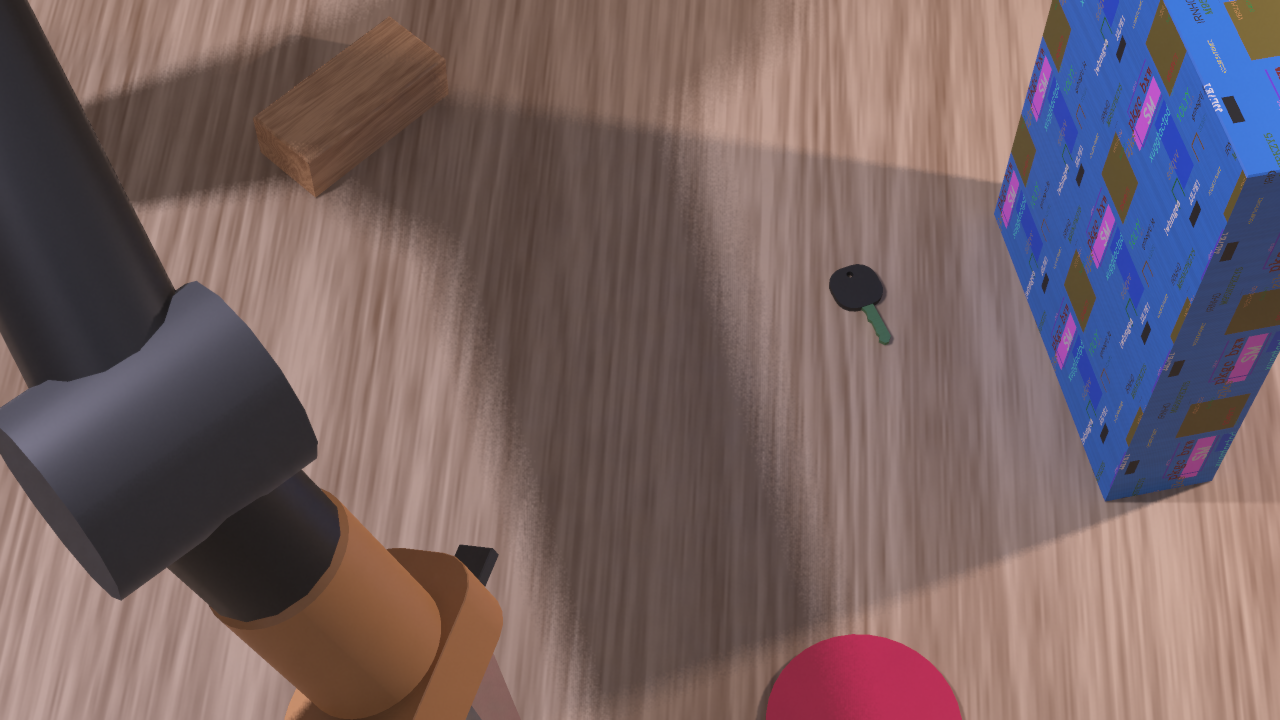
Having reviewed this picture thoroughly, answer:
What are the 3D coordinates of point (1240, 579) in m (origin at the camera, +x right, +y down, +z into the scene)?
(0.310, 0.113, 1.057)

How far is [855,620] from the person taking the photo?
1042 millimetres

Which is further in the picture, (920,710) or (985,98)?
(985,98)

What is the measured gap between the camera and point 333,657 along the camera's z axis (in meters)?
0.699

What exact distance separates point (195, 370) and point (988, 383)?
1.948 ft

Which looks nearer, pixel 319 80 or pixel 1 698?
pixel 1 698

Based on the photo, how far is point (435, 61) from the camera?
1189mm

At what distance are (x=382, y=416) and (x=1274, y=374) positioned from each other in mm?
488

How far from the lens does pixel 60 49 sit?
123.4 cm

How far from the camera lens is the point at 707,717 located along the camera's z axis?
1013 mm

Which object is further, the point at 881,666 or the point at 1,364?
the point at 1,364

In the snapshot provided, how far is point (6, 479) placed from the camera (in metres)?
1.078

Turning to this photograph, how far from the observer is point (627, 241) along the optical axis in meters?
1.165

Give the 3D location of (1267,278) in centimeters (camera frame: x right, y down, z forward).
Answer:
(28.0, -3.6, 91.6)

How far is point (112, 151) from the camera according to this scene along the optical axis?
119.4cm

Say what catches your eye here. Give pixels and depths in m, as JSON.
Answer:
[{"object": "key", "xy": [860, 295], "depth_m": 1.143}]

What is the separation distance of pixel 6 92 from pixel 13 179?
0.089 feet

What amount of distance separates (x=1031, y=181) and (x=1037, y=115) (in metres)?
0.043
